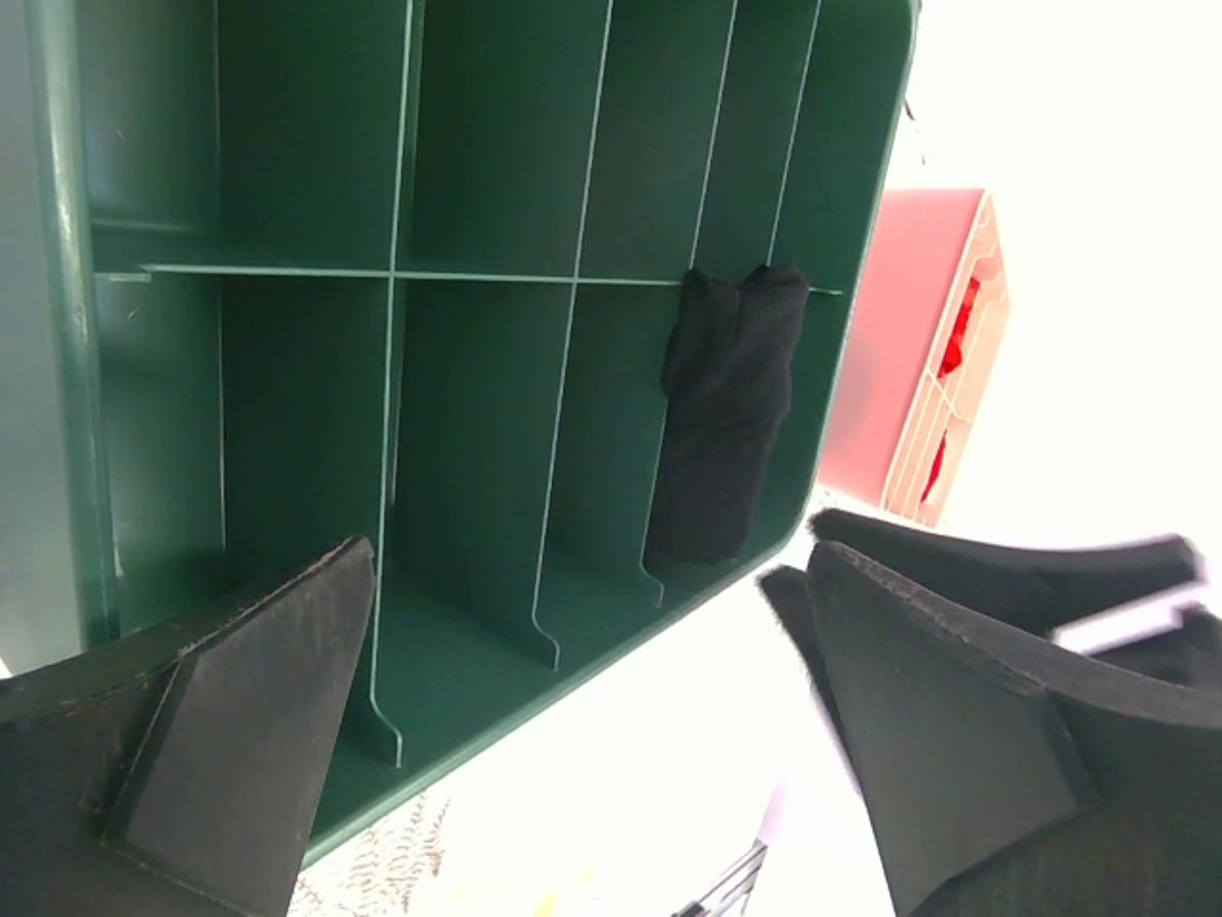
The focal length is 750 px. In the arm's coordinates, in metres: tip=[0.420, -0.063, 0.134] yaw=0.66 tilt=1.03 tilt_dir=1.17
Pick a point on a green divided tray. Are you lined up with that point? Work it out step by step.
Green divided tray: at (346, 262)
Where the gripper would land if lowered straight down: (262, 431)
Gap right in the picture ≈ -0.010 m, after correcting for the viewing angle (in raw pixels, the point is right of the landing spot)
Gap up in the picture ≈ 0.054 m
Picture right, in the arm's axes = (cos(yaw), sin(yaw)) = (cos(0.66), sin(0.66)) = (0.790, 0.613)
Picture up, in the arm's axes = (-sin(yaw), cos(yaw)) = (-0.613, 0.790)
Move = gap right × picture right + gap up × picture up = -0.010 × (0.790, 0.613) + 0.054 × (-0.613, 0.790) = (-0.041, 0.037) m
Target = tip + move = (0.420, -0.063) + (-0.041, 0.037) = (0.379, -0.026) m
Length of the move = √((-0.041)² + 0.037²) = 0.055 m
Lined up (within 0.02 m)? 0.055 ≥ 0.02, so no
